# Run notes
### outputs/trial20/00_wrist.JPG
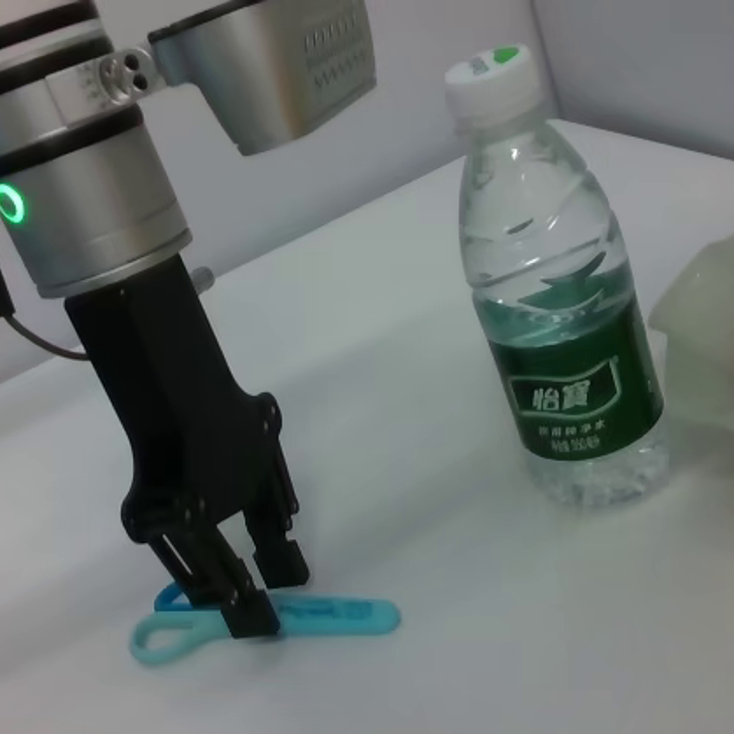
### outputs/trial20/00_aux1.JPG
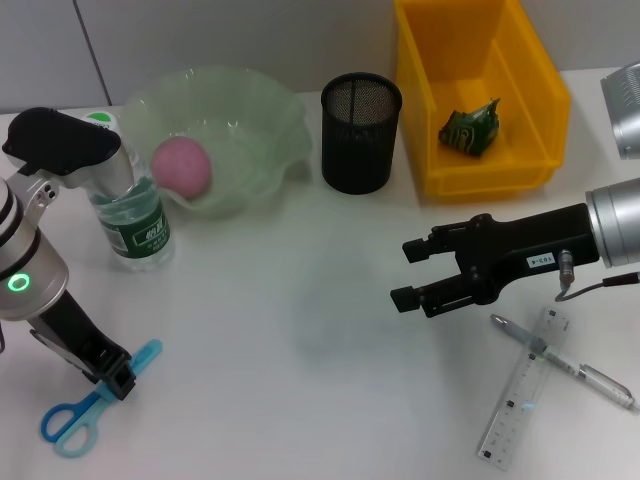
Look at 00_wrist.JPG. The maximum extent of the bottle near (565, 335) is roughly 174 mm.
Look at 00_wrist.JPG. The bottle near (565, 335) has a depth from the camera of 376 mm.
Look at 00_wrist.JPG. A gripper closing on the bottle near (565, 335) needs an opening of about 58 mm.
